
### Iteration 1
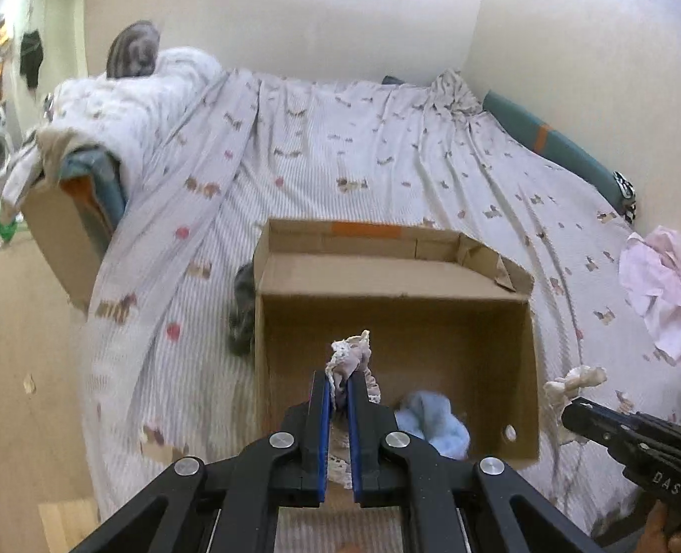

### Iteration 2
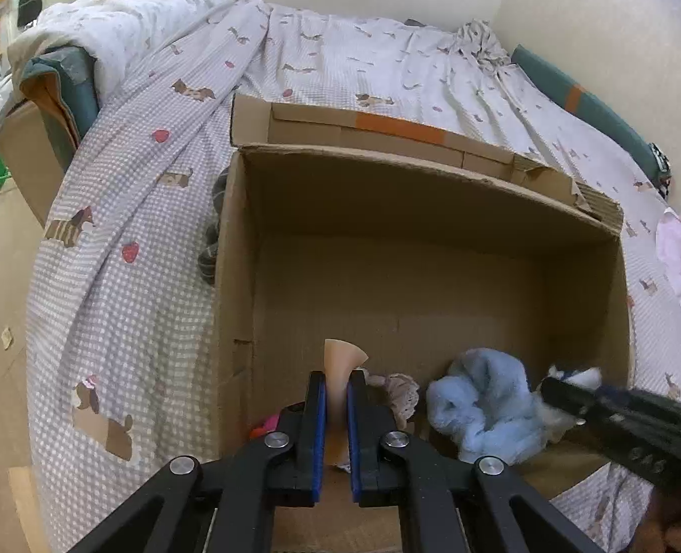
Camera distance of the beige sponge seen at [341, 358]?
approx. 4.6 inches
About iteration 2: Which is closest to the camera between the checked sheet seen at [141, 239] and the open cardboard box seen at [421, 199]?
the open cardboard box
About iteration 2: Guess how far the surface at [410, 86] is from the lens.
approx. 23.9 inches
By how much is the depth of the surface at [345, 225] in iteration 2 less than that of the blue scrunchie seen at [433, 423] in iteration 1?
2.8 inches
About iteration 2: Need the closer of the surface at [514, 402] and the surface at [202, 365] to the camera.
the surface at [514, 402]
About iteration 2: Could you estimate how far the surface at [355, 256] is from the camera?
approx. 9.0 inches
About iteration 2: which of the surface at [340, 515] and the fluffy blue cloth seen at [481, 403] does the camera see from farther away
the fluffy blue cloth seen at [481, 403]
